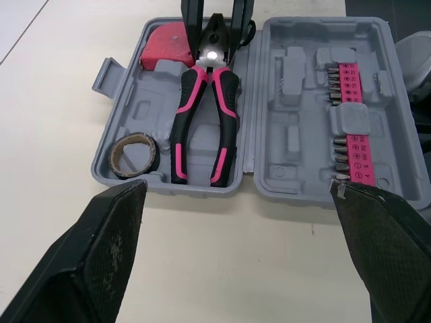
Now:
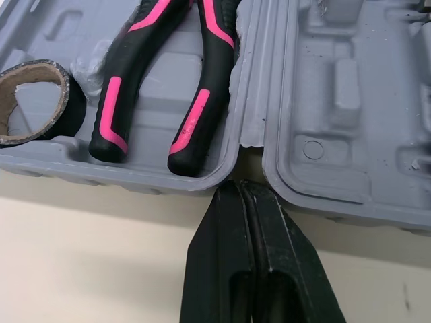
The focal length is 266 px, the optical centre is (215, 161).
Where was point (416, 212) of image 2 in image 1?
[319, 196]
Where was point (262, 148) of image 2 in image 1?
[253, 172]
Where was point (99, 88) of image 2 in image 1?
[168, 145]
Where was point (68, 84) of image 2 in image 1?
[154, 145]
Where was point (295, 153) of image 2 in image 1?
[269, 174]
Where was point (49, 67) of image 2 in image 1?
[142, 136]
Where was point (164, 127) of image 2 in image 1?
[203, 164]
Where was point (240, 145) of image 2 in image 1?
[243, 172]
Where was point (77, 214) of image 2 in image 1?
[163, 210]
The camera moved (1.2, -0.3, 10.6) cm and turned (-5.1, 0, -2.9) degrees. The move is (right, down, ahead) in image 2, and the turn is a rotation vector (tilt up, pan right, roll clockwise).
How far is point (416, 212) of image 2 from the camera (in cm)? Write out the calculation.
In image 1: (319, 196)
Lens distortion: small
Without the rotation = (319, 196) rotated by (5.1, 0, 2.9) degrees = (317, 177)
Shift in x = 317 - 416 = -99 px
Pixels from centre = 317 - 215 = 102 px
Depth = (focal length * move right - pixels from centre * move ahead) / shift = (266 * 1.2 - 102 * 10.6) / (-99) = (319.2 - 1081.2) / (-99) = -762 / (-99) = 7.7 cm
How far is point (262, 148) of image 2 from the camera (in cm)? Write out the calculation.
In image 1: (253, 172)
Lens distortion: small
Without the rotation = (253, 172) rotated by (5.1, 0, 2.9) degrees = (253, 150)
Shift in x = 253 - 262 = -9 px, too small to triangulate
Depth: about 9.2 cm
